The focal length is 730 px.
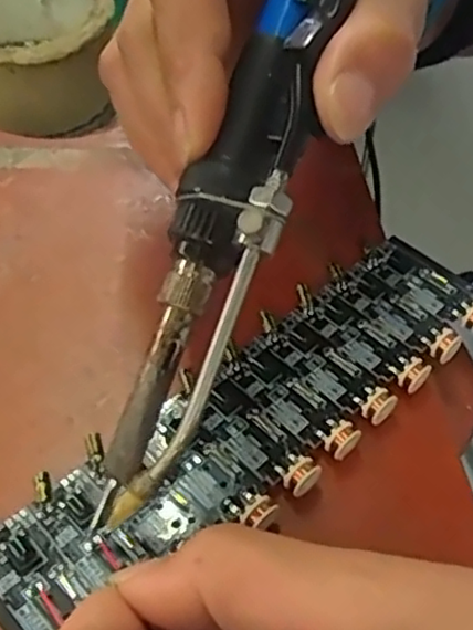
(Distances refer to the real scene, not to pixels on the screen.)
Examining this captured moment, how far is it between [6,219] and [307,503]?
13.9 centimetres

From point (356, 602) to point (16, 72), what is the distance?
0.834 feet

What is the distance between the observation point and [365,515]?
189 mm

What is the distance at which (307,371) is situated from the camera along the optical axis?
21.1 cm

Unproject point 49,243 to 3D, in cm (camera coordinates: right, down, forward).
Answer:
(-6.2, -2.4, 24.2)

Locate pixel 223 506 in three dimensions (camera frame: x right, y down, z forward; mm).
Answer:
(-3, 47, 182)

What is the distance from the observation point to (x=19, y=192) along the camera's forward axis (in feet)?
0.840

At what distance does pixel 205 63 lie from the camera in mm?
174

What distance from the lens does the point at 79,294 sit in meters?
0.229

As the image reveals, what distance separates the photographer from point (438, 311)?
0.228 meters

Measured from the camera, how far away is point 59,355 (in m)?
0.214

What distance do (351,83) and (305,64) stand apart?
1.3 cm

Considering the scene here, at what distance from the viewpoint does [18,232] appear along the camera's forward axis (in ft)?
0.803

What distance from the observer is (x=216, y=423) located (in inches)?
7.79

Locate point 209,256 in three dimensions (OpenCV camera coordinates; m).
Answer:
(-0.007, -0.014, 0.177)

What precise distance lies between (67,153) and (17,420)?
11.4 cm

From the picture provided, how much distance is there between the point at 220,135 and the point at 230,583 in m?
0.103
